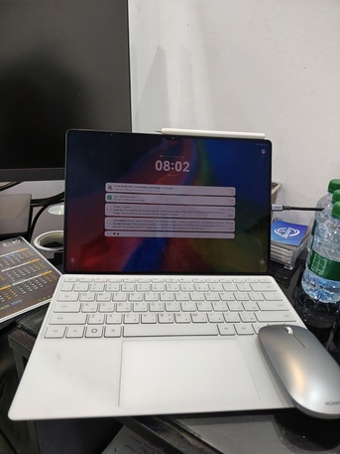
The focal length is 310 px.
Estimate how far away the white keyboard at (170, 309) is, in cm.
37.8
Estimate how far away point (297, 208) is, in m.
0.457
